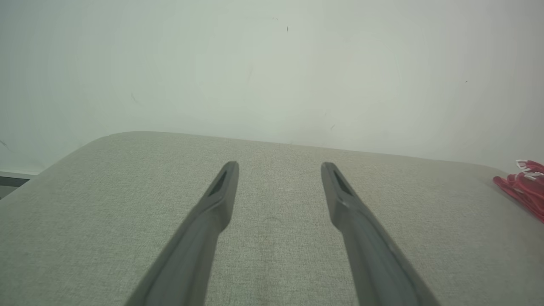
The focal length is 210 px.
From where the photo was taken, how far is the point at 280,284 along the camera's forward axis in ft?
0.641

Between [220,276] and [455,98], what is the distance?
0.832 meters

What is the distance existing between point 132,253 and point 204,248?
190 mm

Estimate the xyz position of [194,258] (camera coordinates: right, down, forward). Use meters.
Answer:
(-0.024, 0.029, 0.061)

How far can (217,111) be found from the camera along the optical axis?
0.610m

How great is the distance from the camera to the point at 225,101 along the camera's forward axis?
597mm

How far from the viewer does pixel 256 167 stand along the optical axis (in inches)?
13.95

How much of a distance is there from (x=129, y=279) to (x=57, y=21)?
0.678 metres

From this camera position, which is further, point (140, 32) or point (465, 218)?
point (140, 32)

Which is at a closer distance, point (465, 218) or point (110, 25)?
point (465, 218)

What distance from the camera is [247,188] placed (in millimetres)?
301

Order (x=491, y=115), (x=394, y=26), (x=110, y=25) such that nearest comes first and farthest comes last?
(x=110, y=25) → (x=394, y=26) → (x=491, y=115)

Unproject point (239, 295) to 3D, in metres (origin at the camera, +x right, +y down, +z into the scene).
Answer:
(-0.030, 0.121, 0.183)

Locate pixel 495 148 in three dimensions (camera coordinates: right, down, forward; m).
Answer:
(0.836, -0.051, 0.729)

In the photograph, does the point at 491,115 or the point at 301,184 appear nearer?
the point at 301,184

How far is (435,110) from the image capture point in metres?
0.647

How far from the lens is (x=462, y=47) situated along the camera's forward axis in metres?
0.561

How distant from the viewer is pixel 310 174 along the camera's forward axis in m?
0.356

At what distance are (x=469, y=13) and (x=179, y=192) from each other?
836 mm

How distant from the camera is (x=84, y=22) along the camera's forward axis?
0.473 metres

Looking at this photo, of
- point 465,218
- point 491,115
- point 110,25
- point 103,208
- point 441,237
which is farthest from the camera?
point 491,115

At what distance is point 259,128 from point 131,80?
0.377m

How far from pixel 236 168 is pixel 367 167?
0.376 metres
